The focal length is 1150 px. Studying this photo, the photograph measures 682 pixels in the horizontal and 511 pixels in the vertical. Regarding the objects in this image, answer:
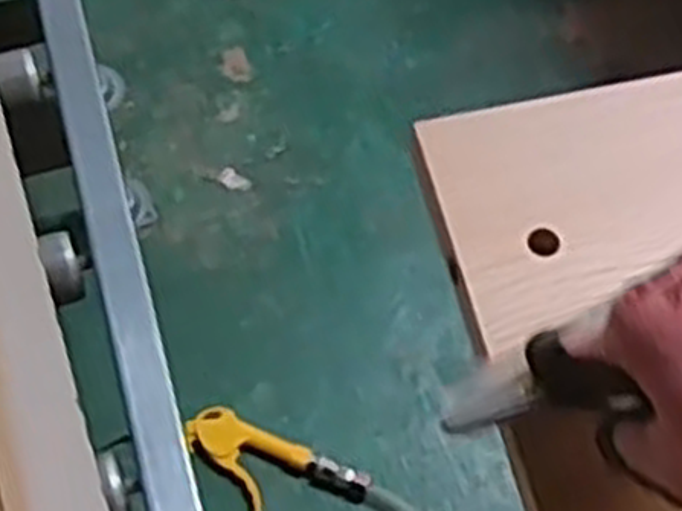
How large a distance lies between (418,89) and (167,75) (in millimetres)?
311

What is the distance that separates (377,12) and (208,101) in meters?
0.253

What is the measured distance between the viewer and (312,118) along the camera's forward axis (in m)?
1.381

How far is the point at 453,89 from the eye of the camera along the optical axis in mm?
1399

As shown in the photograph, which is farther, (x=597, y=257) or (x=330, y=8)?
(x=330, y=8)

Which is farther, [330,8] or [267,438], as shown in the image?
[330,8]

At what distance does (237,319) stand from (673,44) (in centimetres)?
64.0

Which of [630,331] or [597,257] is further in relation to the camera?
[597,257]

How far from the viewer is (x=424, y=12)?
1.474 m

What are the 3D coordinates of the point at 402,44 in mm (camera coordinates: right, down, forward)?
(77, -265, 1444)

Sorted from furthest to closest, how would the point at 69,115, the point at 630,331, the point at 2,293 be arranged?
1. the point at 69,115
2. the point at 2,293
3. the point at 630,331

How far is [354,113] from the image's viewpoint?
4.532ft

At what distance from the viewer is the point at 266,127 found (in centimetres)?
137.8

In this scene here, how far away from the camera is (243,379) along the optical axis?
1.254 meters

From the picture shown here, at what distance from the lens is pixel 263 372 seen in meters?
1.256

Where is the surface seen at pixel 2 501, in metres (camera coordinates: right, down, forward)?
(-0.235, 0.170, 0.795)

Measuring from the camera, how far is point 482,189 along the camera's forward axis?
427 mm

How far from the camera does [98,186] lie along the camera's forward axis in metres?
0.963

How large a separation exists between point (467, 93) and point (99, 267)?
619 mm

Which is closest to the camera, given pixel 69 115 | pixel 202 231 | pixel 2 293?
pixel 2 293

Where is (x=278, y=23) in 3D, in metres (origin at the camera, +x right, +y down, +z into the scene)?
(-0.079, -0.294, 1.446)

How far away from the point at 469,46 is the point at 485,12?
6.1 centimetres

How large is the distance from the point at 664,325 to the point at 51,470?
61.7 cm
